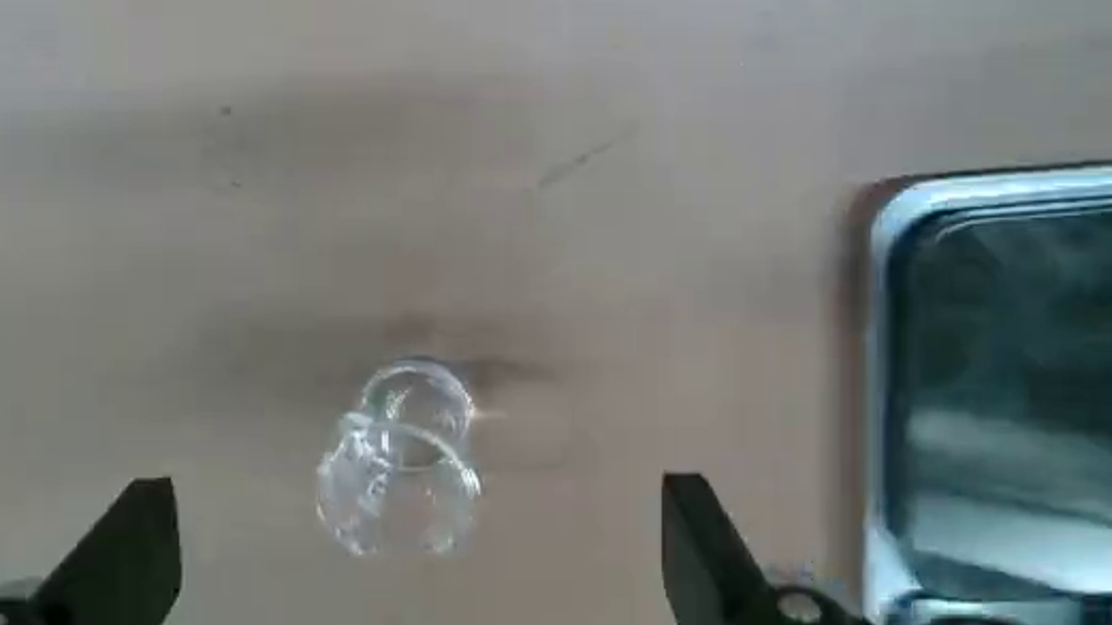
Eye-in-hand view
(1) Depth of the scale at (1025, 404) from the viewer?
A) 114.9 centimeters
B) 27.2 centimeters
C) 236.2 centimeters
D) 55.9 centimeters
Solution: B) 27.2 centimeters
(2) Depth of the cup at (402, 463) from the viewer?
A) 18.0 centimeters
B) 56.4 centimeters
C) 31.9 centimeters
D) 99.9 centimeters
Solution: C) 31.9 centimeters
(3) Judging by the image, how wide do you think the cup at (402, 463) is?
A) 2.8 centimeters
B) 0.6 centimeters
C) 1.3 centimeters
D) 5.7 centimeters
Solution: D) 5.7 centimeters
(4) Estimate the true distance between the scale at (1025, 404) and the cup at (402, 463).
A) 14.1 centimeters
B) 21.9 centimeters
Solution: B) 21.9 centimeters
